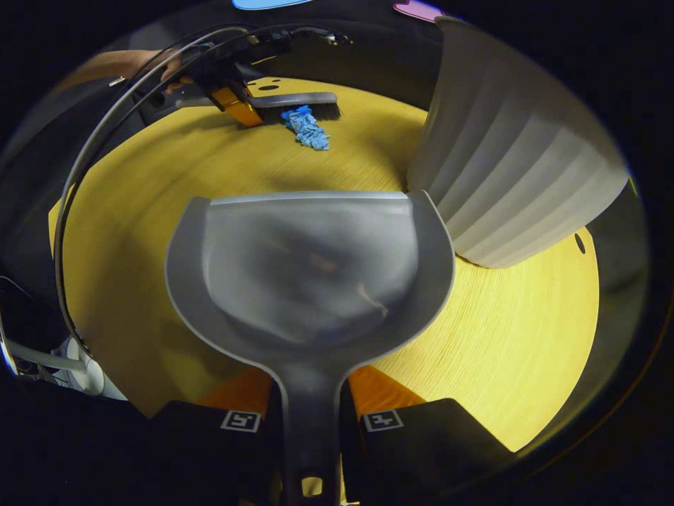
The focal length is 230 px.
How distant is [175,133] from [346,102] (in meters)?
0.339

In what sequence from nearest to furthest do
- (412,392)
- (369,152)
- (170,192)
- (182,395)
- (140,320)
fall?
(412,392) → (182,395) → (140,320) → (170,192) → (369,152)

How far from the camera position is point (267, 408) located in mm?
70

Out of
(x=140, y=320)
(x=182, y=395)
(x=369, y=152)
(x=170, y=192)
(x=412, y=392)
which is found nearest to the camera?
(x=412, y=392)

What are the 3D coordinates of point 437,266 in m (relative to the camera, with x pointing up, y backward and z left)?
(-0.010, -0.144, -0.070)

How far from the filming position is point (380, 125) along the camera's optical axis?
308 mm

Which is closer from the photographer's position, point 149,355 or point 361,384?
point 361,384

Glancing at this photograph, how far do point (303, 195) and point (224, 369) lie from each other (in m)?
0.169

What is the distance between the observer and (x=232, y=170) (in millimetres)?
232

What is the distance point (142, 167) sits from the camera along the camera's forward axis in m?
0.238

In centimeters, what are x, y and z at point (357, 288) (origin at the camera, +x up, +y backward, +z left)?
(-2.9, -15.8, -1.5)

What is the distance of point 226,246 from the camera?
0.163m

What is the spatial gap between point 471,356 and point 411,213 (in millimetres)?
152

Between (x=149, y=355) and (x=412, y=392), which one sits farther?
(x=149, y=355)

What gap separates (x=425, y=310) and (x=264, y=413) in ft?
0.347

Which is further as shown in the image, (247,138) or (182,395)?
(247,138)

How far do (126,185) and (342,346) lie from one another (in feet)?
1.273

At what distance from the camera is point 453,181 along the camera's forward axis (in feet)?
0.484

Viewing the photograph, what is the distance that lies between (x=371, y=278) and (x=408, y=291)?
29 millimetres

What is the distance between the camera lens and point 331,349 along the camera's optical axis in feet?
0.432

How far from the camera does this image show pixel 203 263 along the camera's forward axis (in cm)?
15.4

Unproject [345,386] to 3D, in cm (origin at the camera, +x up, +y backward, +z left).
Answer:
(-7.5, -9.4, -0.6)

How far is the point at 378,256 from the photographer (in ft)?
0.550
